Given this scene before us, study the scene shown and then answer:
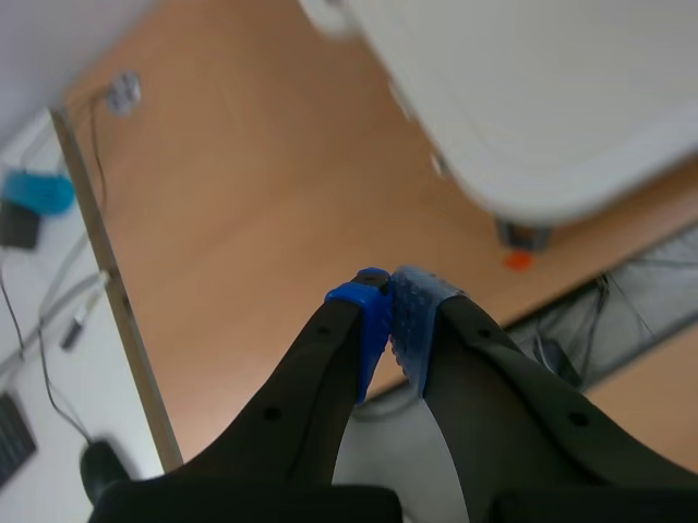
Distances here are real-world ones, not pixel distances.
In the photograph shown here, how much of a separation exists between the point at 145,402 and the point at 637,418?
0.584 meters

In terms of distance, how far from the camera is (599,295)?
0.432 meters

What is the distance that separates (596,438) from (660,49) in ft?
0.800

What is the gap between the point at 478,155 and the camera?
0.246 metres

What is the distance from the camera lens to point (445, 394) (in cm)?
10.2

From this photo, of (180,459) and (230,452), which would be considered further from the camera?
(180,459)

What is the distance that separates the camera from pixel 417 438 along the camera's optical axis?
530 millimetres

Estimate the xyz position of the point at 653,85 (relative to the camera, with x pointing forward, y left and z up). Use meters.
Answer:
(0.218, -0.155, 0.095)

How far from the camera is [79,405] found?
0.629 meters

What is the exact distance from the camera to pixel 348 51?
0.553m

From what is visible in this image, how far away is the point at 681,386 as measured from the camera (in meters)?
0.376

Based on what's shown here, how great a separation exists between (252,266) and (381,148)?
0.726 ft

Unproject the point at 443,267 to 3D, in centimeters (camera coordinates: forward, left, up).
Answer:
(47.1, -10.0, 0.2)

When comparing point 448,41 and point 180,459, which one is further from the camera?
point 180,459

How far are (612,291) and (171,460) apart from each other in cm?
57.3

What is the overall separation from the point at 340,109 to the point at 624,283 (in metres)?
0.379

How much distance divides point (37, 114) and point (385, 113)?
25.72 inches

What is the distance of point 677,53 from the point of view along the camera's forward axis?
217 mm

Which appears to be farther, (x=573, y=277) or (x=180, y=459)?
(x=180, y=459)

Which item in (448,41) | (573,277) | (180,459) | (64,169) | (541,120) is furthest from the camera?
(64,169)

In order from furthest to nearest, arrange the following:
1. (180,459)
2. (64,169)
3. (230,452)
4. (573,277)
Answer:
(64,169)
(180,459)
(573,277)
(230,452)

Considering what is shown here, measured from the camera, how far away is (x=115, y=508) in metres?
0.045

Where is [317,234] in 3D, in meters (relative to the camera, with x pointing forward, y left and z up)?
(0.531, 0.042, 0.043)
